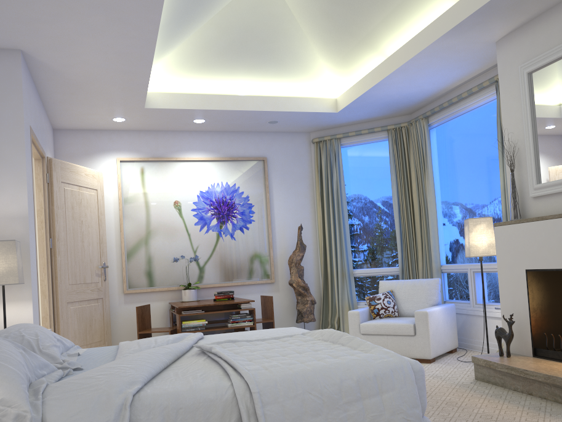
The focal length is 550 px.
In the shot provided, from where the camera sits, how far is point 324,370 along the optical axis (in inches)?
79.0

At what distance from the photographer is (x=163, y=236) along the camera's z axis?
19.6ft

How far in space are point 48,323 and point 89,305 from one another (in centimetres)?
59

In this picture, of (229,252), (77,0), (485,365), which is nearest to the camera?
(77,0)

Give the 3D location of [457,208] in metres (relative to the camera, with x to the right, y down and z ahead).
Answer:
(1.76, -0.02, 5.47)

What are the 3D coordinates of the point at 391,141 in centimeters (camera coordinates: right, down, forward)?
(123, -78, 616)

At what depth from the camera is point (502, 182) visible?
4.60 metres

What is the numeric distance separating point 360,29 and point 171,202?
2693 mm

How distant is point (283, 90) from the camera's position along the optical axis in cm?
578

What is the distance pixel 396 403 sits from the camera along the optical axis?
2004mm

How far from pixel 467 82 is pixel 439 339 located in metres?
2.37

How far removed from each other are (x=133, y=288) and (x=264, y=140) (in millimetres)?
2252

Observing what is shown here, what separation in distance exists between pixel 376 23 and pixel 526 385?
3049 mm

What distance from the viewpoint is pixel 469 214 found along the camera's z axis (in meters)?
5.27

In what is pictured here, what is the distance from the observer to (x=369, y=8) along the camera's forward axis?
4.54 meters

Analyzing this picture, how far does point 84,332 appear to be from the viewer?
512cm

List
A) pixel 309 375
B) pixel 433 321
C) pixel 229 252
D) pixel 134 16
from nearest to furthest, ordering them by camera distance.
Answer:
pixel 309 375 → pixel 134 16 → pixel 433 321 → pixel 229 252

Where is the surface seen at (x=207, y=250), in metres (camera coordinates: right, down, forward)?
(-0.83, 0.44, 6.10)

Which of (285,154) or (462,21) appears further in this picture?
(285,154)

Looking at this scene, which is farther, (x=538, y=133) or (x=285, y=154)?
(x=285, y=154)

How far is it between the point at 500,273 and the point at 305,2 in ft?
9.21

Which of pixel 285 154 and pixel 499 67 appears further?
pixel 285 154

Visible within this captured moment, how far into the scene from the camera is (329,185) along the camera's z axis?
6.40 meters
